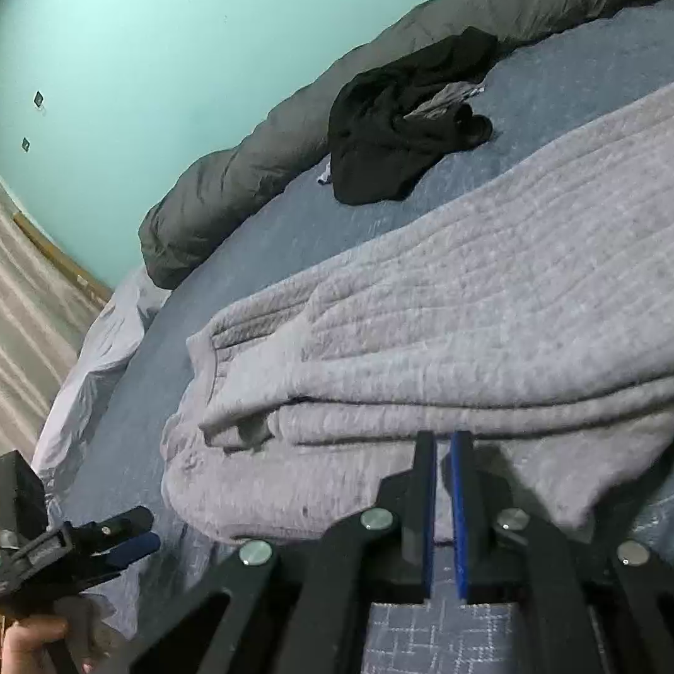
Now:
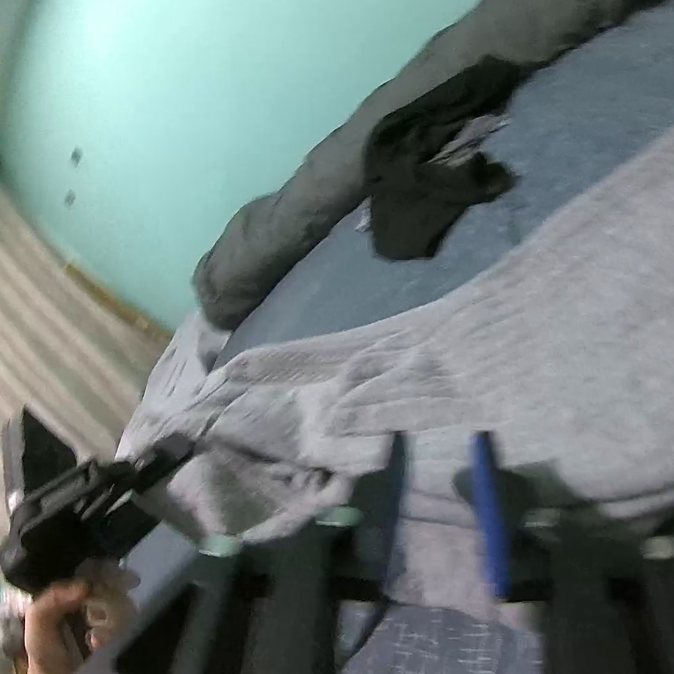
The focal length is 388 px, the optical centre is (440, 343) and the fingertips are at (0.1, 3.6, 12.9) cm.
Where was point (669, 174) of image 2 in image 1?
[669, 117]
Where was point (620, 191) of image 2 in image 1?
[621, 126]
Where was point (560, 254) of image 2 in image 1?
[559, 174]
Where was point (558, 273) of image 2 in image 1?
[558, 190]
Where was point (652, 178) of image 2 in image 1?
[653, 119]
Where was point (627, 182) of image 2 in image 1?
[627, 120]
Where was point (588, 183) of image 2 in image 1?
[584, 123]
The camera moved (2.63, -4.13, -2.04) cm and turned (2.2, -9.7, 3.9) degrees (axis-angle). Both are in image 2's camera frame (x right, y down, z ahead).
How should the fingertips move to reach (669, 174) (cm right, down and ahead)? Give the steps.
Match in image 1: (669, 117)
Lens distortion: too large to triangulate
Depth ≈ 15.7 cm
Right of the camera ≈ 11.6 cm
Down from the camera ≈ -8.5 cm
Offset = (right, down, depth) − fingertips = (11.6, -8.5, 15.7) − (0.1, 3.6, 12.9) = (11.5, -12.1, 2.8) cm
If I closed now, would that point be between the fingertips? no
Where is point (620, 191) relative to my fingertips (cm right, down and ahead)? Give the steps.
Match in image 1: (621, 126)
Lens distortion: too large to triangulate
Depth ≈ 17.7 cm
Right of the camera ≈ 9.5 cm
Down from the camera ≈ -8.0 cm
Offset = (right, down, depth) − fingertips = (9.5, -8.0, 17.7) − (0.1, 3.6, 12.9) = (9.4, -11.6, 4.8) cm
If I closed now, would that point be between the fingertips? no
